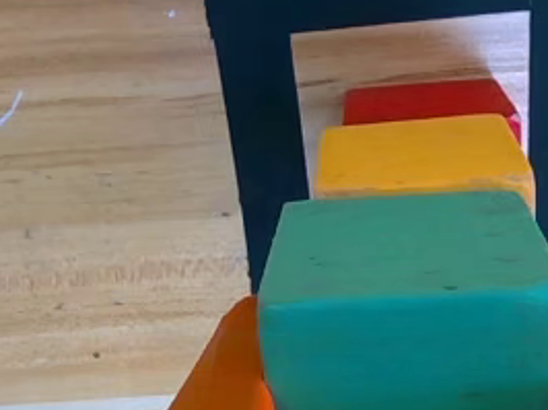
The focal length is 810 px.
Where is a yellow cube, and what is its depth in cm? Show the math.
Location: (493, 151)
Opposite edges: (319, 152), (527, 162)
Span in pixels = √((527 - 319)² + (162 - 152)²) = 208 px
Actual span ≈ 4.3 cm
Distance = focal length × actual span / span in pixels = 810 × 4.3 / 208 = 16.7 cm
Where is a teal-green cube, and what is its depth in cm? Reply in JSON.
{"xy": [411, 310], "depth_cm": 10.4}
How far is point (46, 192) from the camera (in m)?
0.231
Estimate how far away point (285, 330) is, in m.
0.106
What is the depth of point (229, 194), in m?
0.231
